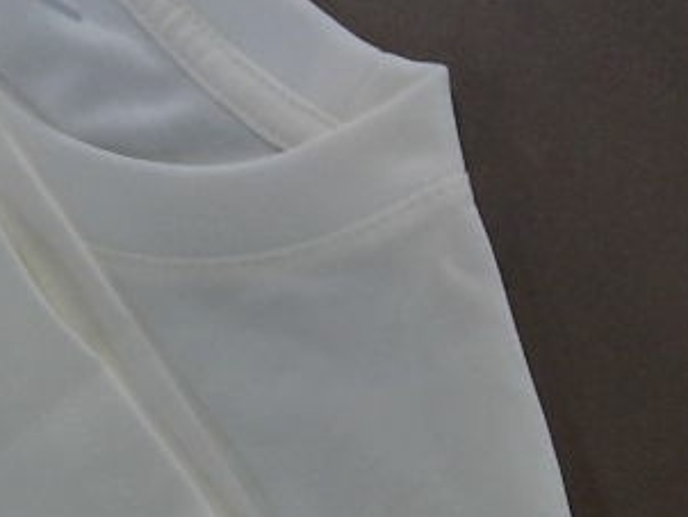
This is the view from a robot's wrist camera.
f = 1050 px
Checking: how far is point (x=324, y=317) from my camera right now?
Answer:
roughly 215 mm
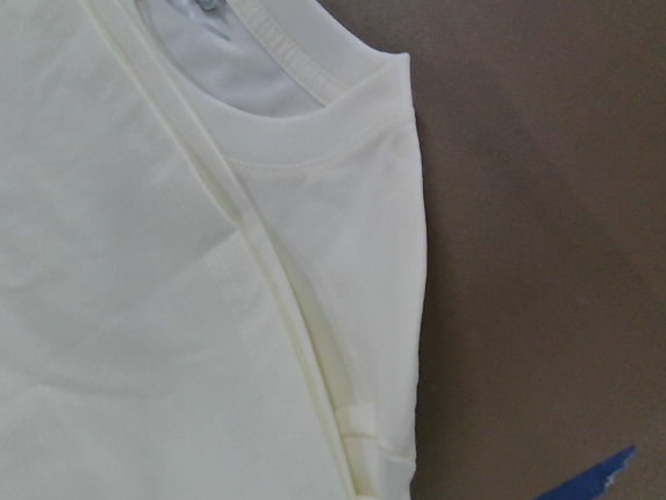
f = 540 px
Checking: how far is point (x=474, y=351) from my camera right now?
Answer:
roughly 210 mm
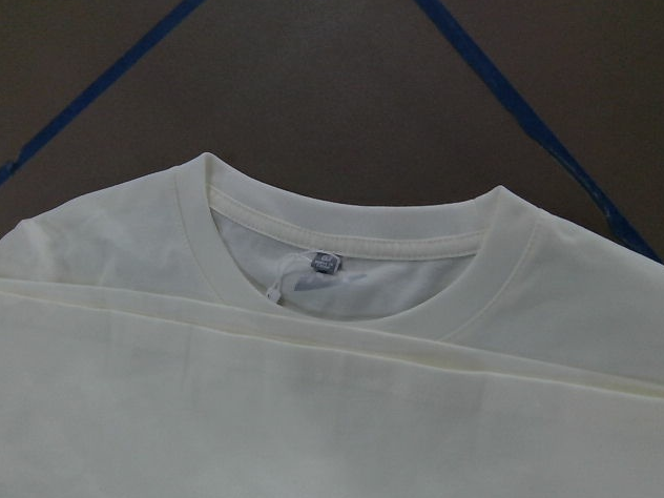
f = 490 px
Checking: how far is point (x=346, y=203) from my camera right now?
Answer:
roughly 271 mm
